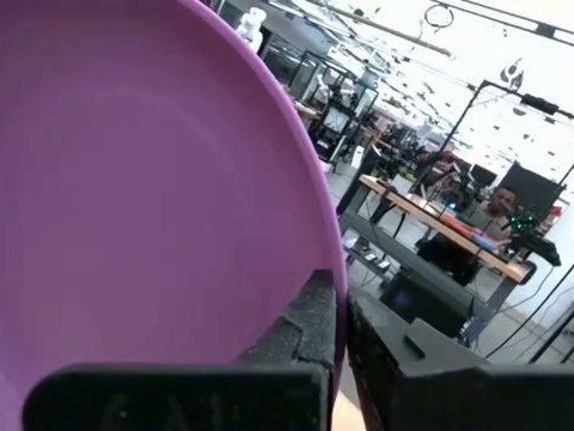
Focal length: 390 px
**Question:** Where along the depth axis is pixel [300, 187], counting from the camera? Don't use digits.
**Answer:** five inches

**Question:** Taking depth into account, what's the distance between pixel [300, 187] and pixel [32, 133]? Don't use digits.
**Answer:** four inches

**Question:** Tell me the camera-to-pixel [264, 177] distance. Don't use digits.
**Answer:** five inches

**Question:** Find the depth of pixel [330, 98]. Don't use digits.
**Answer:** one hundred eighty-five inches

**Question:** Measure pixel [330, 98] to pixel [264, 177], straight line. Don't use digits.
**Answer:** one hundred eighty-nine inches

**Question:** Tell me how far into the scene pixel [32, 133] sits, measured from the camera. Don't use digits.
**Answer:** six inches

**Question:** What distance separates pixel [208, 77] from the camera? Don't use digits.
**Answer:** five inches

